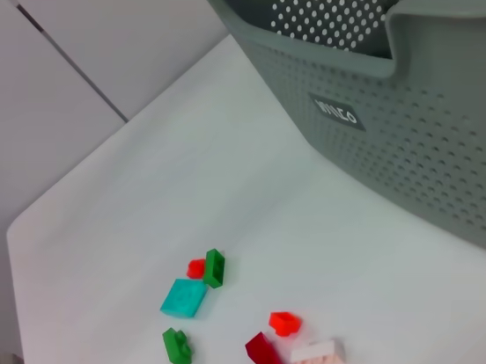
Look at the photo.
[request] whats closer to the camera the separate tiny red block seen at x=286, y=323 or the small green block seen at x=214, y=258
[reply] The separate tiny red block
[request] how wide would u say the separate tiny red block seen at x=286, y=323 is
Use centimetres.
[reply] Roughly 2.1 cm
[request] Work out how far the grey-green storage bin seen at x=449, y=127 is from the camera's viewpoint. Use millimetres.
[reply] Roughly 249 mm
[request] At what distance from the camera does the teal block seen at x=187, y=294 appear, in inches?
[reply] Roughly 17.5 in
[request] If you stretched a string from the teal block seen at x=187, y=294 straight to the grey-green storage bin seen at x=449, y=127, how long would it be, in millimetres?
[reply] Roughly 278 mm
